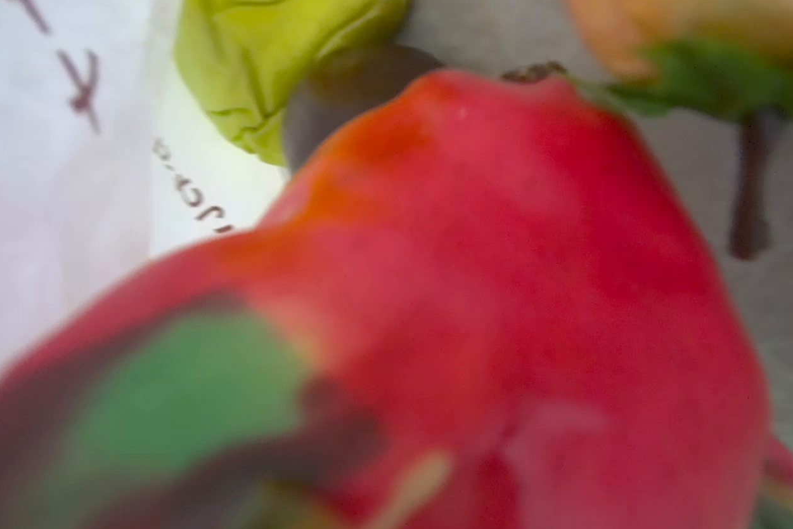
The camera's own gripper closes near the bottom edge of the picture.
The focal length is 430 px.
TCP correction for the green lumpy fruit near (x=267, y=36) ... left: 4.5 centimetres and up: 9.2 centimetres
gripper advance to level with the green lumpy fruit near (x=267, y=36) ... 8.6 centimetres
